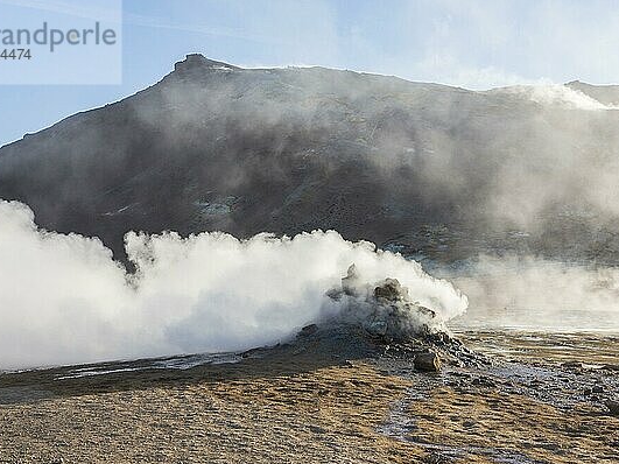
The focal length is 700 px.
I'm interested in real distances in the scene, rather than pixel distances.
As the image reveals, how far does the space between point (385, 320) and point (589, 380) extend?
343 inches

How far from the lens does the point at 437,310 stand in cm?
3861

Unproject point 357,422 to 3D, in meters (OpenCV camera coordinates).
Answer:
(1.18, 4.70, 17.29)

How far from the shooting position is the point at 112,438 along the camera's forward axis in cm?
1510

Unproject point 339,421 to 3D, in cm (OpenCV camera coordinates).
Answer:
(75, 468, 1731)

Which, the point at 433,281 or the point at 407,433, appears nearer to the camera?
the point at 407,433

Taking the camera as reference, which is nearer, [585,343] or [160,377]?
[160,377]

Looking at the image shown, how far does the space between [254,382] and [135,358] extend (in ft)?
30.6

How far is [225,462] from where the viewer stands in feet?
43.3

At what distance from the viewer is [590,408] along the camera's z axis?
66.6ft

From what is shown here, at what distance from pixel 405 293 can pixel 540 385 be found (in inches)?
374

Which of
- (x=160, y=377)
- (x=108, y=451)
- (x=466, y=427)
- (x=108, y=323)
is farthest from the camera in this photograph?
(x=108, y=323)

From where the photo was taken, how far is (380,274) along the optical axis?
3495 cm

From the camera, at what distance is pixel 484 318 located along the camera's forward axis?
180 ft

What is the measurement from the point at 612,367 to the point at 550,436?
1285cm

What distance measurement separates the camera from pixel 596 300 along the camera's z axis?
6429cm

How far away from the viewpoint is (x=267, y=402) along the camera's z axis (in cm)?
1961

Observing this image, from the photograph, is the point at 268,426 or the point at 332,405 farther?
the point at 332,405

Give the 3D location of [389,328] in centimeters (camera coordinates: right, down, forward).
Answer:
(348, 417, 3043)

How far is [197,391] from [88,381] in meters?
4.55

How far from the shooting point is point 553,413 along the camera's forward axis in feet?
63.9

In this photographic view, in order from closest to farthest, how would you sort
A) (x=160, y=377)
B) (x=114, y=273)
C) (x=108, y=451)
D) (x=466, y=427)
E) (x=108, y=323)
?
1. (x=108, y=451)
2. (x=466, y=427)
3. (x=160, y=377)
4. (x=108, y=323)
5. (x=114, y=273)

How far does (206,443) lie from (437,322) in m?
18.2
